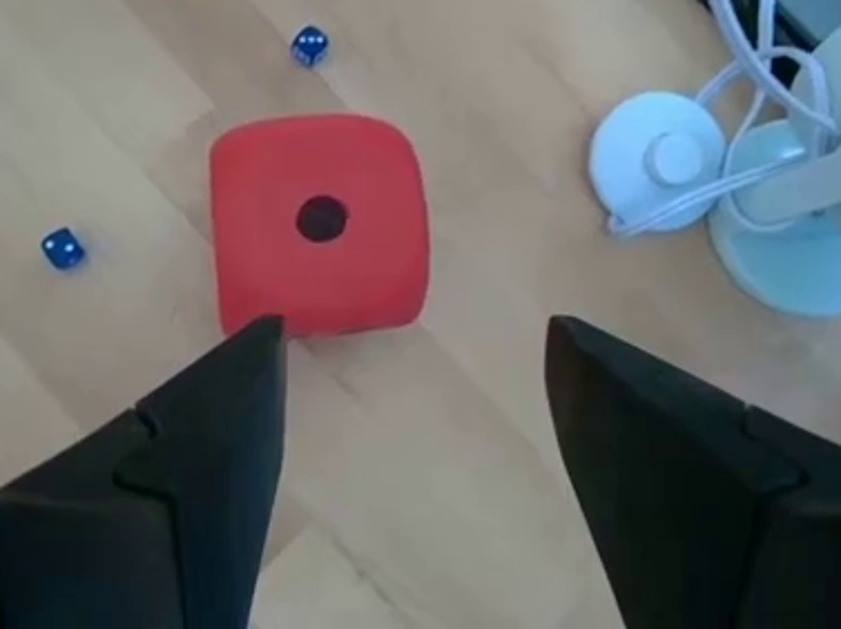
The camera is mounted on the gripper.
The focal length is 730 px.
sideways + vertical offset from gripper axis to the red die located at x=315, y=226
Move 0.026 m to the left and 0.036 m down.
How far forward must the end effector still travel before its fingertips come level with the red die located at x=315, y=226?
I'd say 0.147 m.
